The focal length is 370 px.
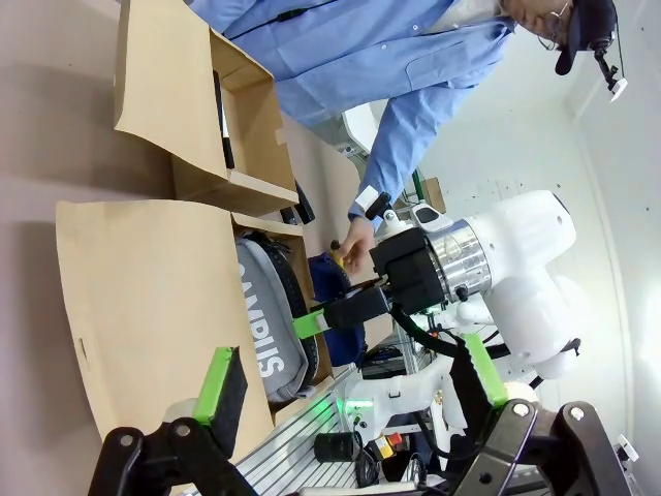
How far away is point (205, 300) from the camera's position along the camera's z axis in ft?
1.095

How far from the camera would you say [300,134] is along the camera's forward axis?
871 mm

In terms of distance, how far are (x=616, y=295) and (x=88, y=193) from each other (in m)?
3.618

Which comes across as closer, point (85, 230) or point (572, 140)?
point (85, 230)

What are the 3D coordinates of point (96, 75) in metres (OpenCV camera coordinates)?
(-0.269, -0.205, 0.339)

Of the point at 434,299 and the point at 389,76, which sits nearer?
the point at 434,299

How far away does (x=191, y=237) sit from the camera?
33.7 cm

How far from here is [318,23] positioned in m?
0.653

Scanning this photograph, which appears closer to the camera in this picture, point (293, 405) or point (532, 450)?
point (532, 450)

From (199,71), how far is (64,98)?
0.159m

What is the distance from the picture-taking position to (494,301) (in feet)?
1.350

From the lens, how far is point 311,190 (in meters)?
0.855

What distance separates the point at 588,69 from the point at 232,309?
134.20 inches

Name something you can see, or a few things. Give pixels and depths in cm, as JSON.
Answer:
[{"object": "smaller cardboard box", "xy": [177, 84], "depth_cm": 31.7}]

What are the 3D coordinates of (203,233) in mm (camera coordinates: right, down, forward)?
(-124, -20, 353)

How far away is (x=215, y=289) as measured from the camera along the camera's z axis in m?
0.349

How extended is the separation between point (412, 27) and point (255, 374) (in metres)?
0.692

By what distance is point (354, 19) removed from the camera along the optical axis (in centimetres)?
64.1
